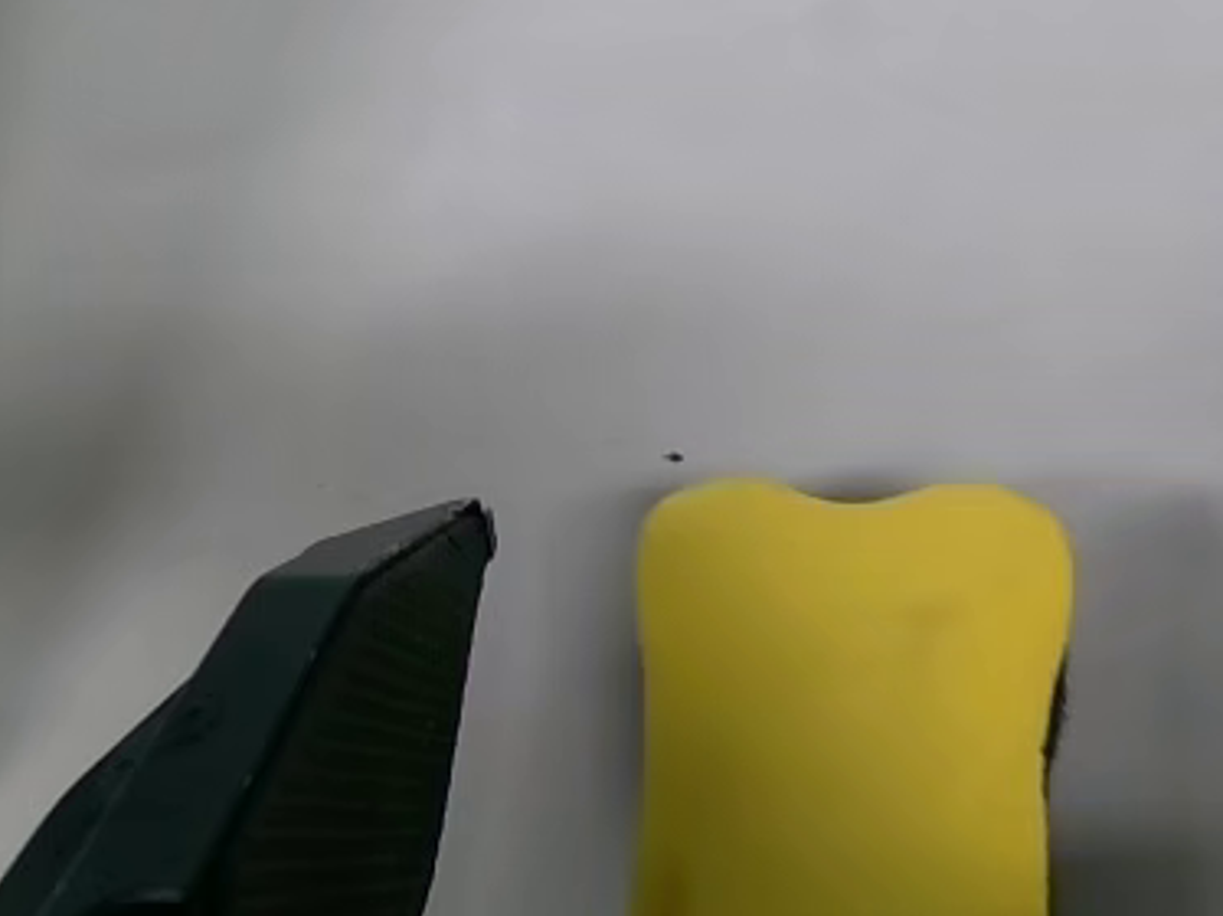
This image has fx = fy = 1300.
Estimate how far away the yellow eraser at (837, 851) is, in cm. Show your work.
True size: about 2.8 cm
Endpoints: (640, 845), (1048, 858)
Size in the image = sqrt((1048 - 640)^2 + (858 - 845)^2) = 408 px
Distance = focal length * true size / size in the image = 1300 * 2.8 / 408 = 8.9 cm
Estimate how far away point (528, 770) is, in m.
0.106
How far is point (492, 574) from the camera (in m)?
0.116
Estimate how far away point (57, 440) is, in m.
0.122
